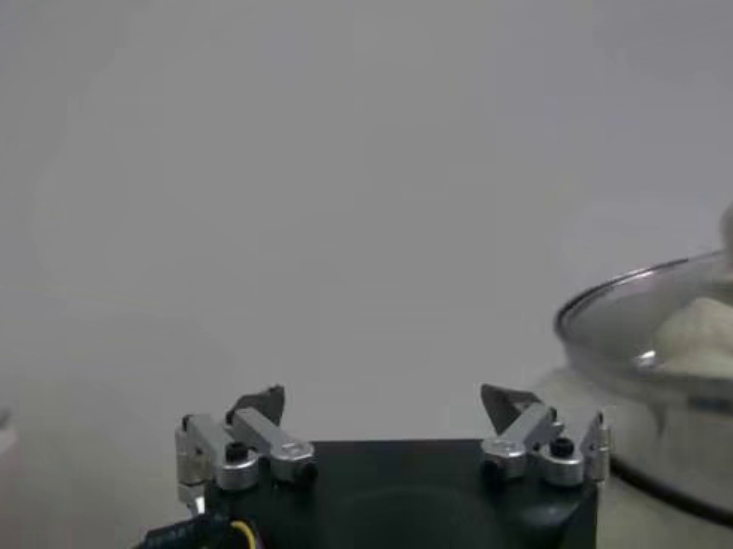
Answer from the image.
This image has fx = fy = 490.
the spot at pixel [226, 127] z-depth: 57.0 cm
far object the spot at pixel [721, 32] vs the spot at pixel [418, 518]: the spot at pixel [721, 32]
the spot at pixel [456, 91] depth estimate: 58.2 cm
